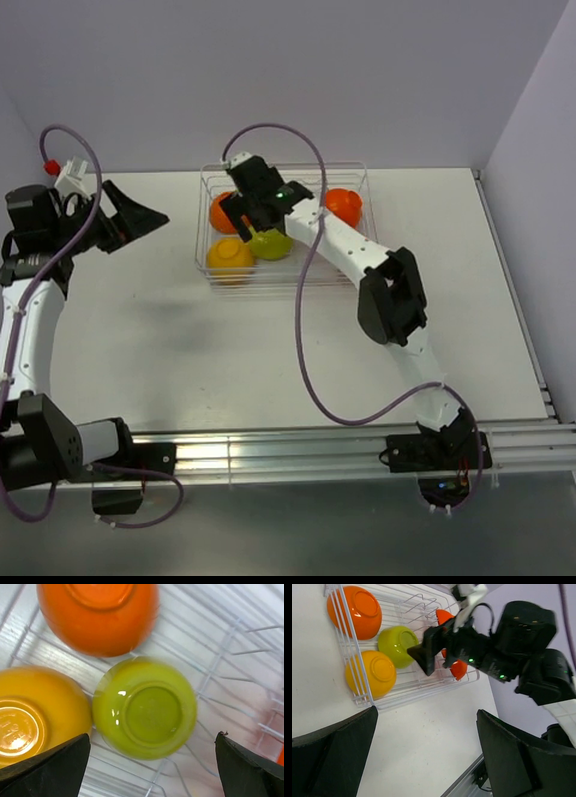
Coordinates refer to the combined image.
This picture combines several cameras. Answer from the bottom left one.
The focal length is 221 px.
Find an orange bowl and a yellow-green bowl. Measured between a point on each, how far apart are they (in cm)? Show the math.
Orange bowl: at (99, 613), depth ≈ 17.6 cm
Yellow-green bowl: at (146, 707), depth ≈ 19.3 cm
Gap across the image ≈ 8.4 cm
Depth gap = 19.3 − 17.6 = 1.7 cm
Total distance = √(gap across the image² + depth gap²) = √(8.4² + 1.7²) = 8.6 cm
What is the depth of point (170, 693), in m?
0.197
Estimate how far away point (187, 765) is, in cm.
29.1
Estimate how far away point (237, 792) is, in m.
0.107
